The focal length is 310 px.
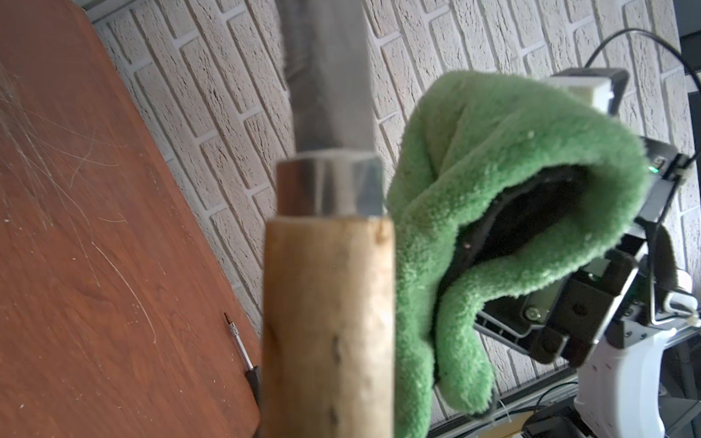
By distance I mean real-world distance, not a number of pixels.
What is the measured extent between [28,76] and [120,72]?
9.80 inches

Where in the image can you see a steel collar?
(327, 185)

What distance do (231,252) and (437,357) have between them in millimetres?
541

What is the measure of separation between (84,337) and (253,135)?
15.82 inches

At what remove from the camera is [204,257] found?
1.620 ft

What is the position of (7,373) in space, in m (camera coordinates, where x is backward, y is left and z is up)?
(-0.169, 0.214, -0.090)

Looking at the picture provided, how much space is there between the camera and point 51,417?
7.20 inches

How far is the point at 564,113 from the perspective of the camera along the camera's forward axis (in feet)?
0.287

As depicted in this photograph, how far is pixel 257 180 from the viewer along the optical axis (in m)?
0.570

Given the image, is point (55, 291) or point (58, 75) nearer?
point (55, 291)

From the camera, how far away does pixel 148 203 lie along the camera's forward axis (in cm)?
39.8

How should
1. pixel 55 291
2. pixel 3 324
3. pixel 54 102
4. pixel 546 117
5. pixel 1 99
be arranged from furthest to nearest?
1. pixel 54 102
2. pixel 1 99
3. pixel 55 291
4. pixel 3 324
5. pixel 546 117

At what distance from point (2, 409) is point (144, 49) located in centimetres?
52.7

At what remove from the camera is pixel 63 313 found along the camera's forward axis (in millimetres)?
220

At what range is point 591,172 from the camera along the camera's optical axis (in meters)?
0.096

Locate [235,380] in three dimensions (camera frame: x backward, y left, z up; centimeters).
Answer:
(-42.3, 16.7, -21.9)

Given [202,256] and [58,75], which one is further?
[202,256]

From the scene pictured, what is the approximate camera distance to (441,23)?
0.560 metres
